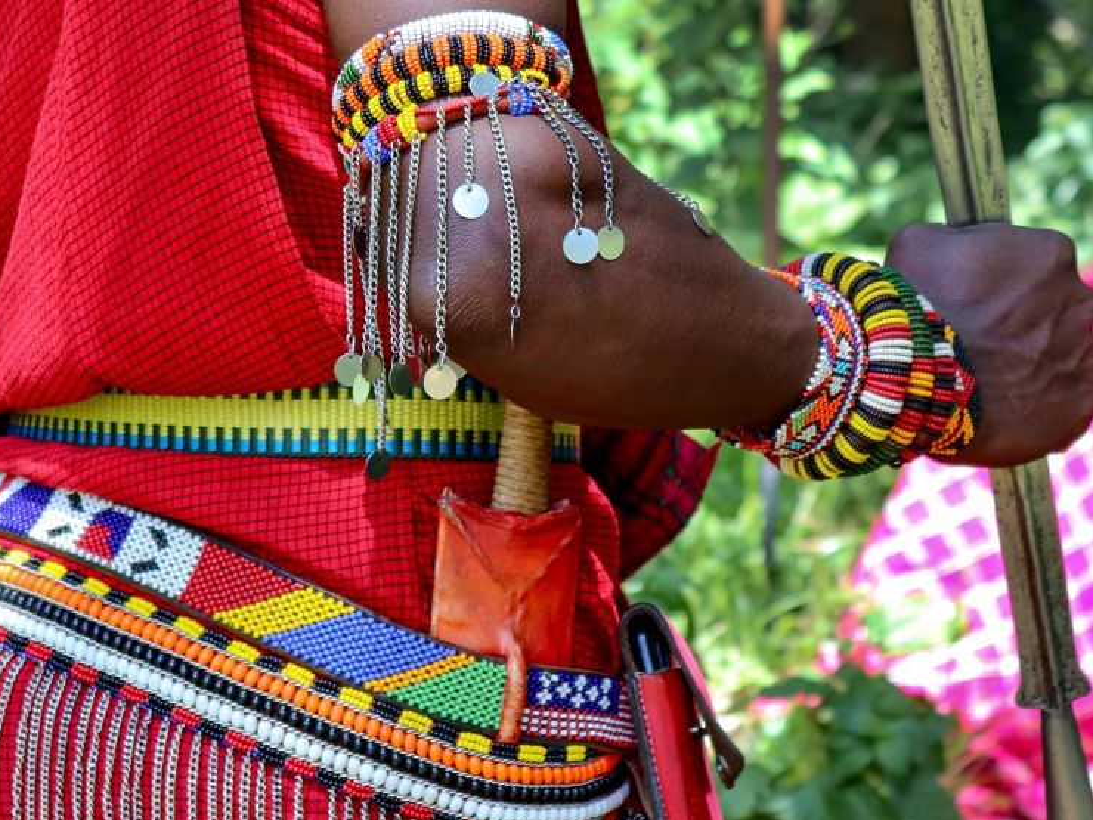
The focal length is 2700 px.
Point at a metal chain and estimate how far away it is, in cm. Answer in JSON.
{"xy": [511, 223], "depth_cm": 104.5}
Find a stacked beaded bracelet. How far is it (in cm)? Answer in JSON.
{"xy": [870, 376], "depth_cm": 114.3}
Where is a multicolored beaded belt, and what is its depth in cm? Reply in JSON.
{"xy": [231, 761], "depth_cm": 117.9}
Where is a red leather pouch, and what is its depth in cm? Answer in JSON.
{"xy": [690, 817], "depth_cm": 122.2}
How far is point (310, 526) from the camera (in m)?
1.19
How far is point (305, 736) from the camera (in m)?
1.17
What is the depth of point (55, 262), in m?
1.19
